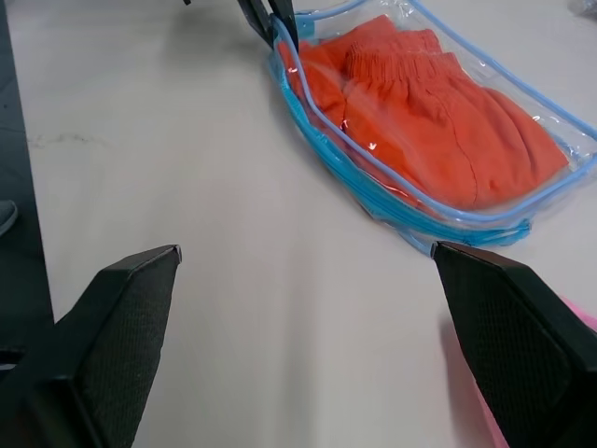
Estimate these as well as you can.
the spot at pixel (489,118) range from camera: 0.285 meters
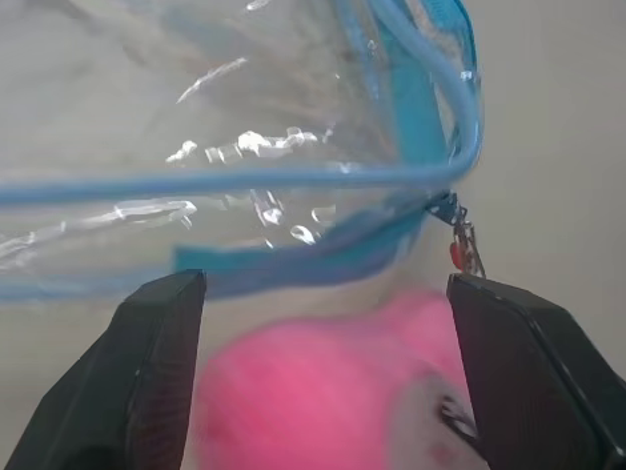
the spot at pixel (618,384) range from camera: 0.064 meters
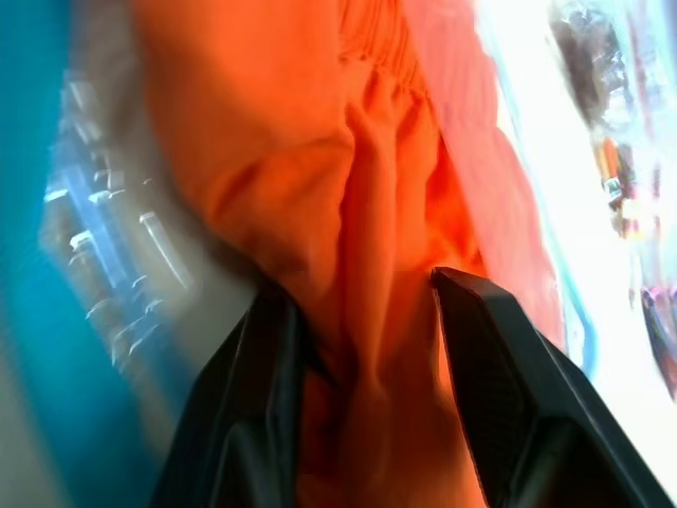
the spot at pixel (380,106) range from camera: 0.102 meters
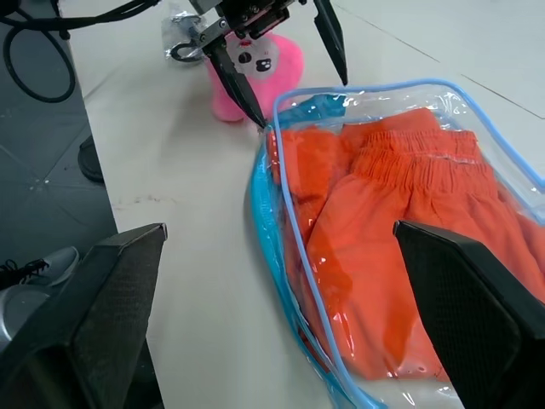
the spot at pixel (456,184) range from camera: 0.237 meters
